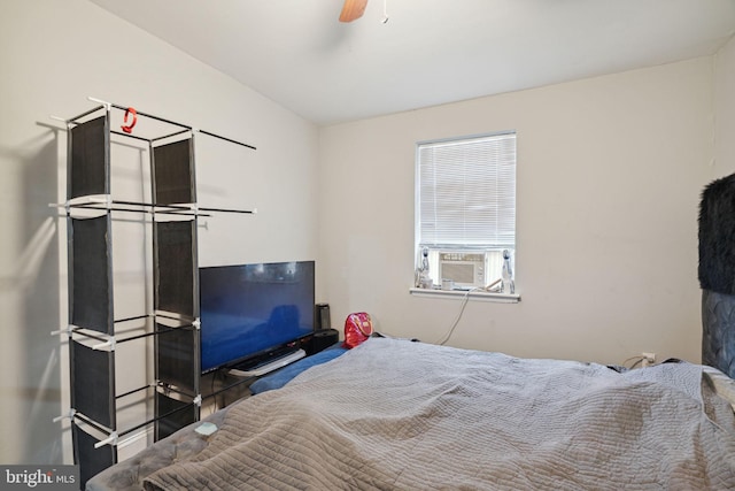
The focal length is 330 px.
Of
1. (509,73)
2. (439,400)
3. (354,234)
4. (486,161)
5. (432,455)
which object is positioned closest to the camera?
(432,455)

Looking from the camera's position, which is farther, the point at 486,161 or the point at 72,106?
the point at 486,161

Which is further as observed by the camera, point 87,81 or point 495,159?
point 495,159

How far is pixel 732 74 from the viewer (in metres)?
1.93

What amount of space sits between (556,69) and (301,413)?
2.69 meters

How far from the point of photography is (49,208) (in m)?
1.55

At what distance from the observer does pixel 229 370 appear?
214 cm

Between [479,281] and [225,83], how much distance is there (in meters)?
2.58

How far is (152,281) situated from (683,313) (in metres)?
3.44

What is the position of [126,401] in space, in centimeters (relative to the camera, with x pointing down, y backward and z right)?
(88, -184, -136)

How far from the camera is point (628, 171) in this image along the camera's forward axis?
2.33 meters

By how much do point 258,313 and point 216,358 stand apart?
407 mm

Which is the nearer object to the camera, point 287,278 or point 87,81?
point 87,81

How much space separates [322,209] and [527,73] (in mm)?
2175

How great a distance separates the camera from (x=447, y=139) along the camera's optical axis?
9.64ft

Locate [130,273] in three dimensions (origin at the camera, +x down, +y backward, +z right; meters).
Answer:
(0.16, -1.85, -1.35)

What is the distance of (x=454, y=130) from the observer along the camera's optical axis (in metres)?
2.89

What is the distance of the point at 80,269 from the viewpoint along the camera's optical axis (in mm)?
1539

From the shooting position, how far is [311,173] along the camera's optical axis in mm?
3396

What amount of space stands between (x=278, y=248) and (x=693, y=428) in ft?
8.99

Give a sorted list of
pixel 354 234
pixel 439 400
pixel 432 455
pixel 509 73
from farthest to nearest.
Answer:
pixel 354 234, pixel 509 73, pixel 439 400, pixel 432 455

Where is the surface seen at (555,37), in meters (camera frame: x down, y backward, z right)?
(-1.25, -1.96, 1.13)

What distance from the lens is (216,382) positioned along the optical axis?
7.45ft
